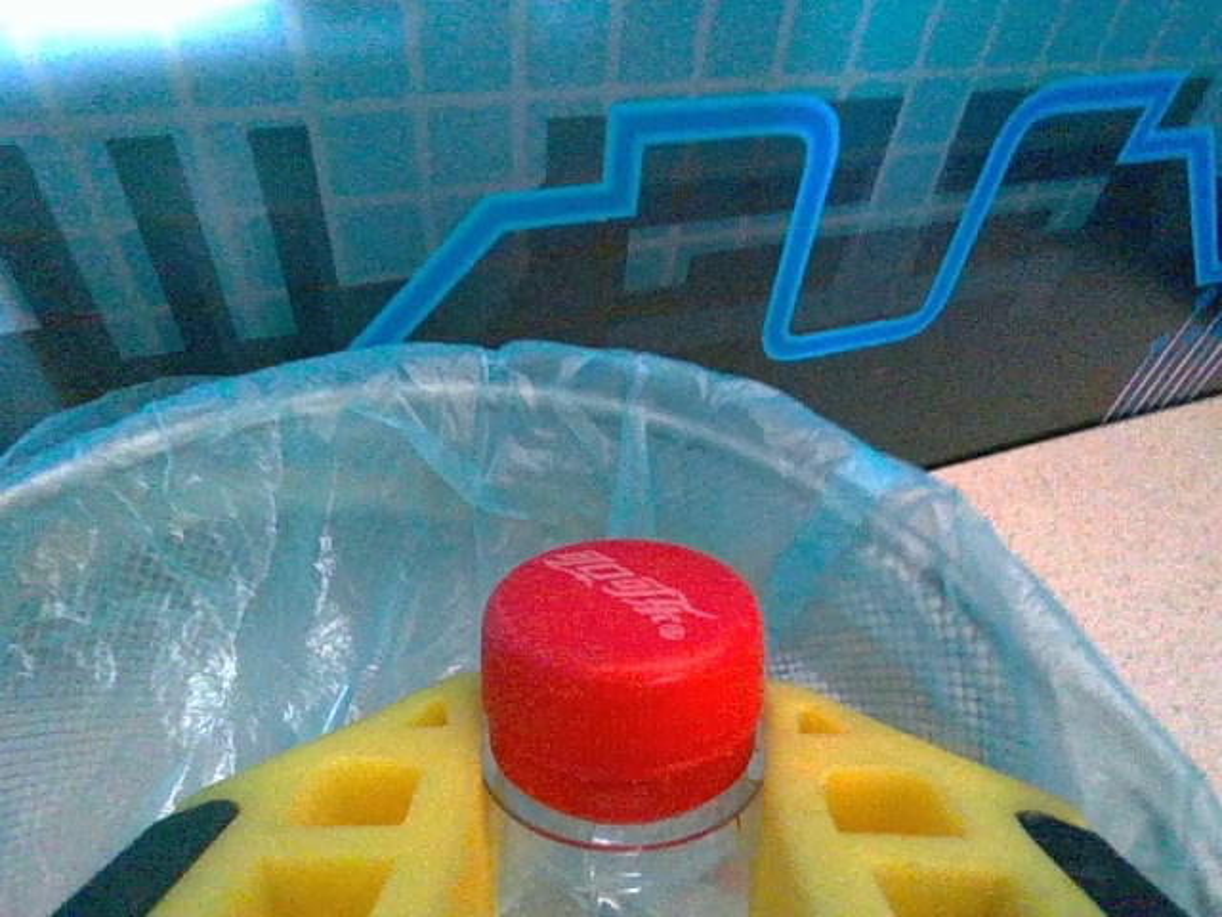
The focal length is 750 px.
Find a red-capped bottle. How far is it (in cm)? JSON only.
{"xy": [621, 667], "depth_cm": 6.6}
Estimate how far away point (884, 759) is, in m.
0.071
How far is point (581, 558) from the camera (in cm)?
8.3
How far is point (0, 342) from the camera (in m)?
0.269
